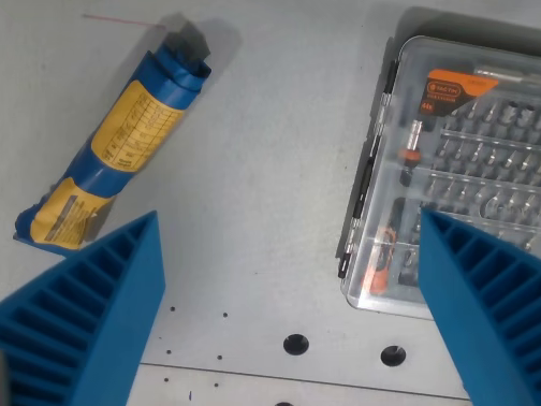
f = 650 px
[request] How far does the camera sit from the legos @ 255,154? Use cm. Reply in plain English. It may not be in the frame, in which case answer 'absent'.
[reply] absent
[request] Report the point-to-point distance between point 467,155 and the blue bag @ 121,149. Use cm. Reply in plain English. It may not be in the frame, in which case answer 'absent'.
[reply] Around 20.1 centimeters, point to point.
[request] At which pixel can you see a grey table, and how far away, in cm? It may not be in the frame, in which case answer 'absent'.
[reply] 271,115, 39.2 centimeters
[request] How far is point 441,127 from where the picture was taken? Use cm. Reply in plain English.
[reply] I'd estimate 37.7 centimeters.
